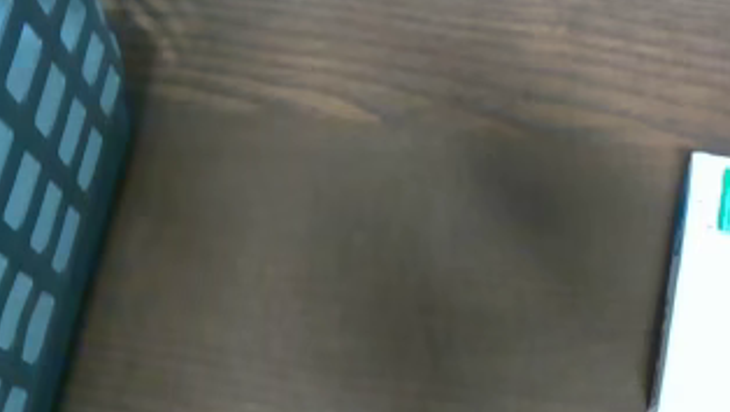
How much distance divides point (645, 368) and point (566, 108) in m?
0.135

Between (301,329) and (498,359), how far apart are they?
0.287 ft

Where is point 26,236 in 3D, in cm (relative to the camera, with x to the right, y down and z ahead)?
(-11.8, 1.1, 28.3)

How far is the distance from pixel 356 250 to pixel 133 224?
0.104m

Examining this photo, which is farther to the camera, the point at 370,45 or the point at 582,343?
the point at 370,45

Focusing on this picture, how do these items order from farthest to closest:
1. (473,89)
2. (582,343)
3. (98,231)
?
(473,89) > (98,231) > (582,343)

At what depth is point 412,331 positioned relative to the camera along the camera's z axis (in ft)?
1.089

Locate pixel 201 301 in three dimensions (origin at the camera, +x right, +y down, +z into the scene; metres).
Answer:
(-0.071, 0.043, 0.347)

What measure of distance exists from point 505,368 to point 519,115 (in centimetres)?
12.8

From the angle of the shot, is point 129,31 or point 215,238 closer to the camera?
point 215,238

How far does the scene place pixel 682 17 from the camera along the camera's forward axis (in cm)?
38.9

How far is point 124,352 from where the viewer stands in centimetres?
34.0

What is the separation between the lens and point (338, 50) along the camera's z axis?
398 millimetres

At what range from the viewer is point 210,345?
338mm

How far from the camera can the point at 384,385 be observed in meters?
0.323

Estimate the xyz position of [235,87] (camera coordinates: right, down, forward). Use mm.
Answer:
(-63, -59, 393)

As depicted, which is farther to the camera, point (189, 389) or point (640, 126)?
point (640, 126)

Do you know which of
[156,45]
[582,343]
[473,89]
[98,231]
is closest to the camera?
[582,343]

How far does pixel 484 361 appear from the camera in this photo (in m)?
0.323

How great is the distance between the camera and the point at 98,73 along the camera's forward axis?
1.085 feet

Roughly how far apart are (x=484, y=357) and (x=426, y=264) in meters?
0.050

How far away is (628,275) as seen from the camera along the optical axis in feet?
1.091

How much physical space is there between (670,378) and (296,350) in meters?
0.158
